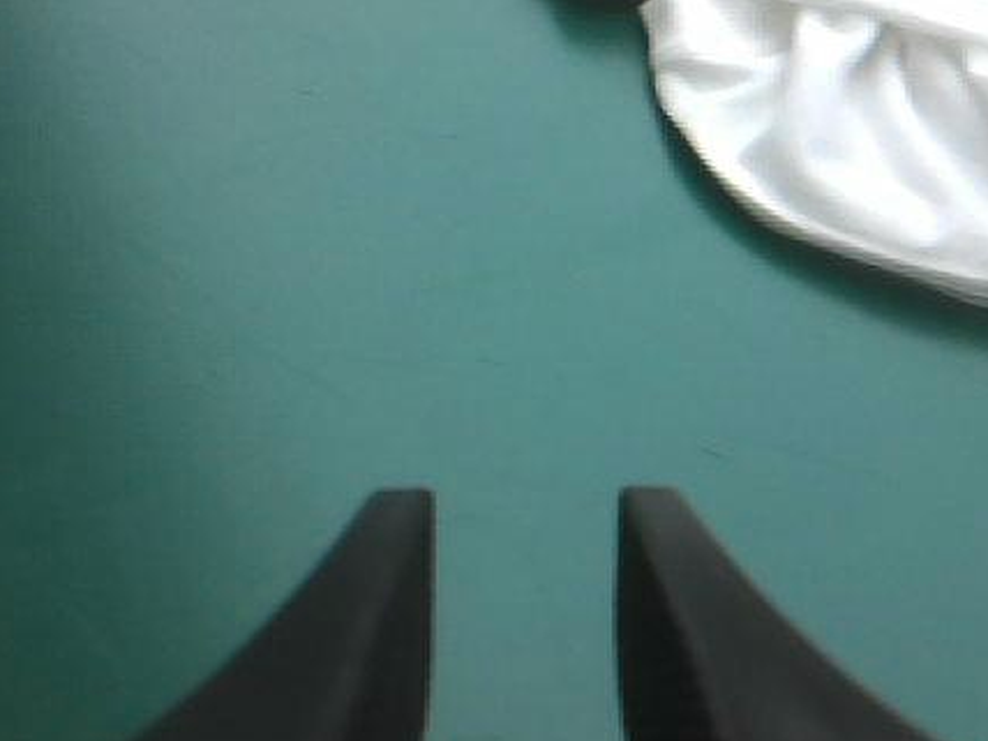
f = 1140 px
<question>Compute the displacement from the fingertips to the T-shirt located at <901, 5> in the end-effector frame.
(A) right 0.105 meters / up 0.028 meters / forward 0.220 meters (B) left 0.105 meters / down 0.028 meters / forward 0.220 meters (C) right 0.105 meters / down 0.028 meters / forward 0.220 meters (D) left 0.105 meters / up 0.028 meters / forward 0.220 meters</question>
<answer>A</answer>
